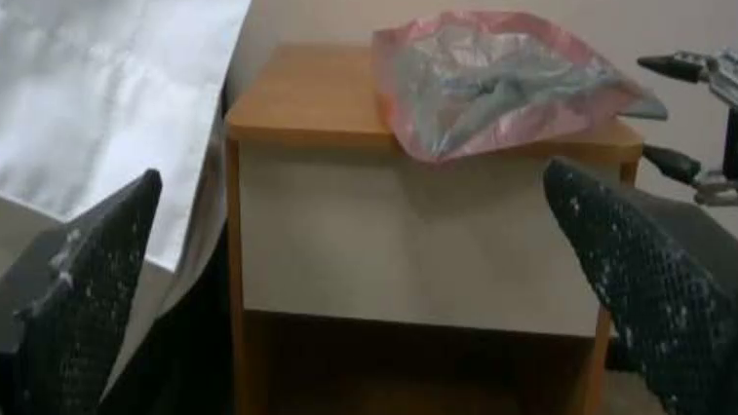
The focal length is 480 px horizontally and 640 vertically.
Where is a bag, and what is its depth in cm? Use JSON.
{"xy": [489, 83], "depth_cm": 48.2}
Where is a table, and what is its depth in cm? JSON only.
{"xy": [305, 93], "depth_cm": 54.6}
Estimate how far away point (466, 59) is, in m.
0.553
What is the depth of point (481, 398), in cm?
71.5
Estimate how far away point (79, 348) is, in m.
0.087
